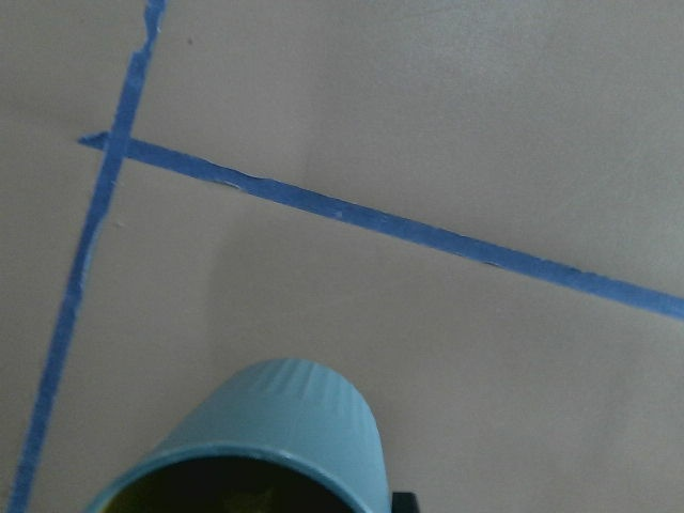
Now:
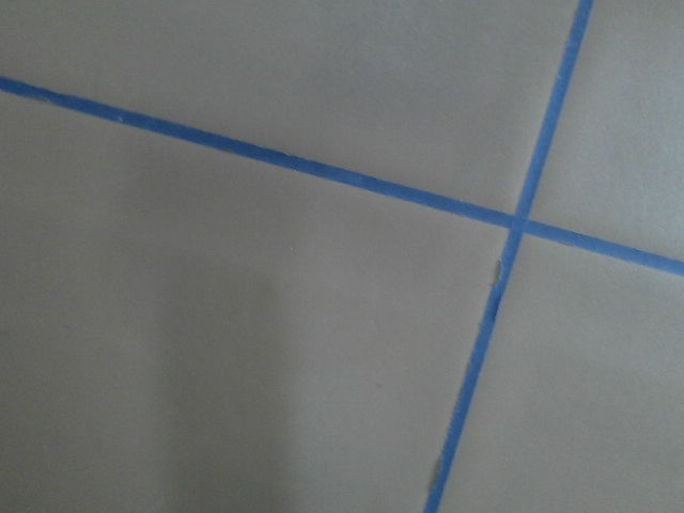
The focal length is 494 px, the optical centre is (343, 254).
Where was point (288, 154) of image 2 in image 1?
[579, 271]
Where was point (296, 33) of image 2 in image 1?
[596, 98]
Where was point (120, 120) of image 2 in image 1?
[338, 218]
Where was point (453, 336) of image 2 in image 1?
out of view
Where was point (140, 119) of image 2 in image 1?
[367, 217]
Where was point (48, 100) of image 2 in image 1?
[238, 189]
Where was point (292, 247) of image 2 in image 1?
[580, 407]
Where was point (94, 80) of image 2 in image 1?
[304, 162]
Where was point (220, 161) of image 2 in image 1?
[479, 280]
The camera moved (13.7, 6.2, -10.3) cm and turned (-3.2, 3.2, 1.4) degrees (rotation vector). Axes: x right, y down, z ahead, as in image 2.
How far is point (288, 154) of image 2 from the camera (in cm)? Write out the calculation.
In image 1: (579, 271)
Lens distortion: small
With the camera's turn undone = (579, 271) rotated by (3.2, -3.2, -1.4) degrees = (546, 238)
Shift in x = 546 - 288 = 258 px
Pixels from centre = 546 - 343 = 203 px
Depth = (focal length * move right - pixels from centre * move ahead) / shift = (494 * 13.7 - 203 * (-10.3)) / 258 = (6767.8 - (-2090.9)) / 258 = 8858.7 / 258 = 34.3 cm
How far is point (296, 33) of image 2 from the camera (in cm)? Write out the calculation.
In image 1: (596, 98)
Lens distortion: small
With the camera's turn undone = (596, 98) rotated by (3.2, -3.2, -1.4) degrees = (562, 66)
Shift in x = 562 - 296 = 266 px
Pixels from centre = 562 - 343 = 219 px
Depth = (focal length * move right - pixels from centre * move ahead) / shift = (494 * 13.7 - 219 * (-10.3)) / 266 = (6767.8 - (-2255.7)) / 266 = 9023.5 / 266 = 33.9 cm
